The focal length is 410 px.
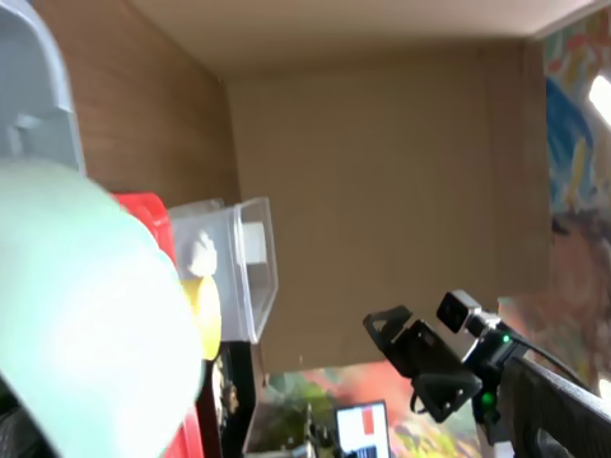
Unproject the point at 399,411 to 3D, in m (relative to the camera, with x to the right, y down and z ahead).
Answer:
(0.587, 1.147, 2.583)

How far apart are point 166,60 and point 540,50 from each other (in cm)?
86.2

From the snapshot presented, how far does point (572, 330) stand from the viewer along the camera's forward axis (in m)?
2.521

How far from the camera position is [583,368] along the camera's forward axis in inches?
100.43

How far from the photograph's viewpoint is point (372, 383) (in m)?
2.569

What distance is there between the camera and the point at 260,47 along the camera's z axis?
762 mm

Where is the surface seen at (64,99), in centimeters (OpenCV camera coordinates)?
(-10.3, -5.5, 17.4)

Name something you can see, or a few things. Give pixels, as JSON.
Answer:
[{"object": "bowl", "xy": [36, 293]}]

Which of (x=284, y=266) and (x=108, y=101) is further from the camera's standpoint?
(x=284, y=266)

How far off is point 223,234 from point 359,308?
67.0cm

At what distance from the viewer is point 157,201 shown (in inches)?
19.13

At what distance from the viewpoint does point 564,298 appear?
2495 mm

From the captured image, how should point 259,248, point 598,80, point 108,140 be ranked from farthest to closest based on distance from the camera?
point 598,80, point 259,248, point 108,140

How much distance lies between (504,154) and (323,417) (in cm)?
204.8

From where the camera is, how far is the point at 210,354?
1.214 feet

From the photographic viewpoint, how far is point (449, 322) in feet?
1.685

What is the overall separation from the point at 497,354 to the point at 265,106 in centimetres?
76.1
